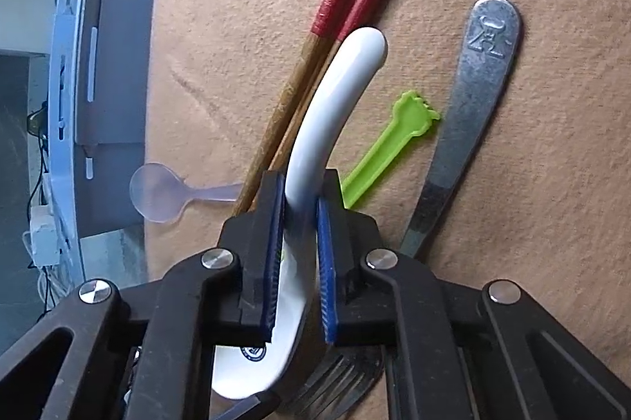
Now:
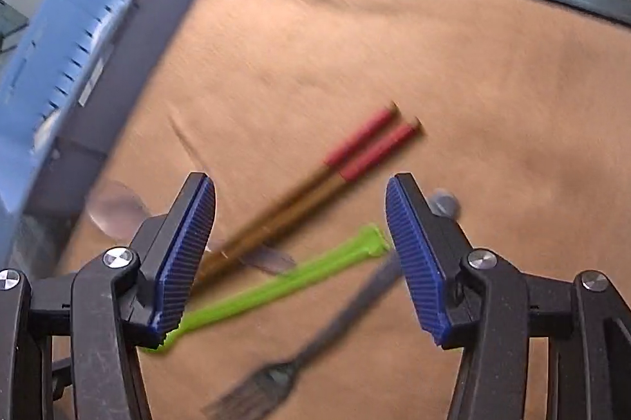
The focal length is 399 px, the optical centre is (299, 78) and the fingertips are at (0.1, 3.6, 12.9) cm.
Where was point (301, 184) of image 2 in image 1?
[298, 75]
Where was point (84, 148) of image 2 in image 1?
[116, 145]
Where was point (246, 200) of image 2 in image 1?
[258, 123]
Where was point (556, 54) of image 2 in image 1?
out of view
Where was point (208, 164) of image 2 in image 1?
[214, 100]
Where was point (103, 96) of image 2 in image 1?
[111, 84]
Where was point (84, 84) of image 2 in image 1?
[85, 80]
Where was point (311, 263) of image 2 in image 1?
[352, 177]
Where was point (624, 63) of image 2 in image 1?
out of view
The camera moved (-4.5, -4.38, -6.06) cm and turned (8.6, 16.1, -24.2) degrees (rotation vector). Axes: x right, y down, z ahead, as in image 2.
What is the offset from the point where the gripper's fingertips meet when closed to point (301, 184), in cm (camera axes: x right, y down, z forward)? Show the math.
Match in image 1: (298, 75)
Lens distortion: small
With the camera's turn undone = (298, 75) rotated by (-8.6, -16.1, 24.2) degrees = (174, 110)
Disparity in x = 174 − 301 = -127 px
Pixels from centre = 174 − 299 = -125 px
Depth = (focal length × move right − pixels from centre × move ahead) / disparity = (399 × (-4.5) − (-125) × (-6.06)) / (-127) = (-1795.5 − 757.5) / (-127) = -2553 / (-127) = 20.1 cm
Right of the camera = (x − centre x) × depth / focal length = (301 − 299) × 20.1 / 399 = 0.1 cm
Down from the camera = (y − centre y) × depth / focal length = (184 − 78) × 20.1 / 399 = 5.3 cm
From the fingertips = (right, down, depth) − fingertips = (0.1, 5.3, 20.1) − (0.1, 3.6, 12.9) = (0.0, 1.7, 7.2) cm
Would closing now pinch that exact spot? no
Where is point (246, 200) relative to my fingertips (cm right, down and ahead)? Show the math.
Match in image 1: (258, 123)
Lens distortion: small
With the camera's turn undone = (258, 123) rotated by (-8.6, -16.1, 24.2) degrees = (108, 141)
Disparity in x = 108 − 246 = -138 px
Pixels from centre = 108 − 299 = -191 px
Depth = (focal length × move right − pixels from centre × move ahead) / disparity = (399 × (-4.5) − (-191) × (-6.06)) / (-138) = (-1795.5 − 1157.46) / (-138) = -2952.96 / (-138) = 21.4 cm
Right of the camera ≈ -3.0 cm
Down from the camera ≈ 6.8 cm
From the fingertips = (right, down, depth) − fingertips = (-3.0, 6.8, 21.4) − (0.1, 3.6, 12.9) = (-3.1, 3.2, 8.5) cm
Would closing now pinch that exact spot? no
